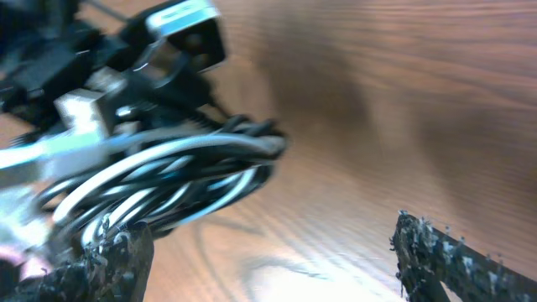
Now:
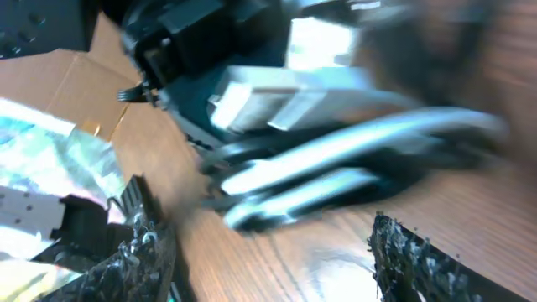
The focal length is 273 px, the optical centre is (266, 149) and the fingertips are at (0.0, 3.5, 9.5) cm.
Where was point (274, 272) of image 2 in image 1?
[211, 291]
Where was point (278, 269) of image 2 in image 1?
[213, 287]
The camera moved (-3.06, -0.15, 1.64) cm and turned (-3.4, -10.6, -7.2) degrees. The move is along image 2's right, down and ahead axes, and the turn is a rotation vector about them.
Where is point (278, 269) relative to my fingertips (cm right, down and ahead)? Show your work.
In image 1: (213, 287)
Lens distortion: small
Without the rotation = (213, 287) rotated by (3.4, 10.6, 7.2) degrees = (250, 260)
Shift in x = 250 − 278 = -28 px
Pixels from centre = 250 − 266 = -16 px
Depth = (focal length × move right − pixels from centre × move ahead) ÷ shift = (273 × (-3.06) − (-16) × 1.64) ÷ (-28) = (-835.38 − (-26.24)) ÷ (-28) = -809.14 ÷ (-28) = 28.9 cm
Right of the camera = (x − centre x) × depth ÷ focal length = (278 − 266) × 28.9 ÷ 273 = 1.3 cm
Down from the camera = (y − centre y) × depth ÷ focal length = (269 − 149) × 28.9 ÷ 273 = 12.7 cm
Offset = (right, down, depth) − fingertips = (1.3, 12.7, 28.9) − (0.0, 3.5, 9.5) = (1.3, 9.2, 19.4) cm
Between the fingers? no
